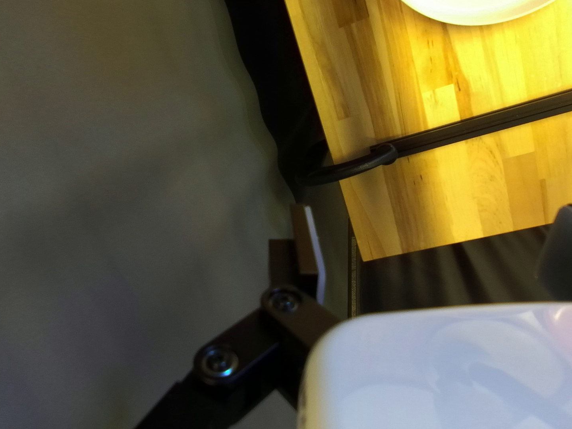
Between point 176,37 and point 333,393, the more distant from the lens is point 176,37.
Between point 154,57 and point 253,171, the one that lies farther from the camera is point 253,171.
The camera is separated from point 356,98 by 519 mm.
